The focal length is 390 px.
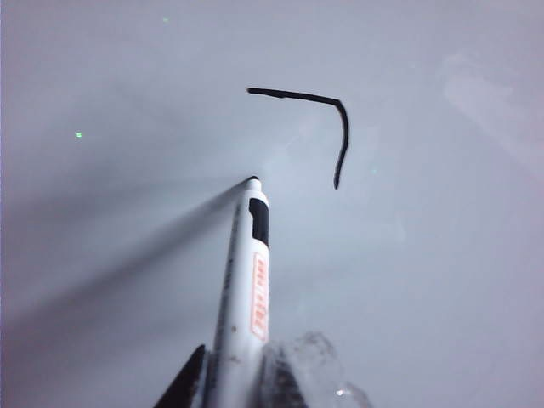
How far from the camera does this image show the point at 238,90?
0.17m

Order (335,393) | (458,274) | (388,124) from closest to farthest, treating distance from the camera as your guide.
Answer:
(335,393)
(388,124)
(458,274)

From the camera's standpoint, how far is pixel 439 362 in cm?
24.1

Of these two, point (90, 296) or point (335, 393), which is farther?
point (90, 296)

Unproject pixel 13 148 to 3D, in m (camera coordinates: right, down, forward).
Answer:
(-0.135, -0.028, 0.199)

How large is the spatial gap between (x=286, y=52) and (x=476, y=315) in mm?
175

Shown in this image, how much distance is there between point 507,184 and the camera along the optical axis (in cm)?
17.7

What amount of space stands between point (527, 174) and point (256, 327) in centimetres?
14.5

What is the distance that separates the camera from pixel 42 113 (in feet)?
0.63

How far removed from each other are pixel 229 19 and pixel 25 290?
189mm

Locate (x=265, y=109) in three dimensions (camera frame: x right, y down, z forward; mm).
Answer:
(-5, -43, 177)

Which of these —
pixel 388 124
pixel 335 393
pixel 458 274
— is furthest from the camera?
pixel 458 274

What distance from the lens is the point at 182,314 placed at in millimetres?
232

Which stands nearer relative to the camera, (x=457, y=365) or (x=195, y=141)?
(x=195, y=141)

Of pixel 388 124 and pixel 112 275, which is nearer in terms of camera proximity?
pixel 388 124

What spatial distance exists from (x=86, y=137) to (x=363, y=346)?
0.654ft

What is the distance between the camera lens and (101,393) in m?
0.25

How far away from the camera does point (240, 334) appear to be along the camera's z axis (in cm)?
9.8

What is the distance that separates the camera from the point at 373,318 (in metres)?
0.23

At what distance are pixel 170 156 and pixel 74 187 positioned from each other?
0.184 ft

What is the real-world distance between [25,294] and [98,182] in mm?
84

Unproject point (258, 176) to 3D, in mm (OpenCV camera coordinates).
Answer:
(-9, -13, 195)

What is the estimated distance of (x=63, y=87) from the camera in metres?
0.19
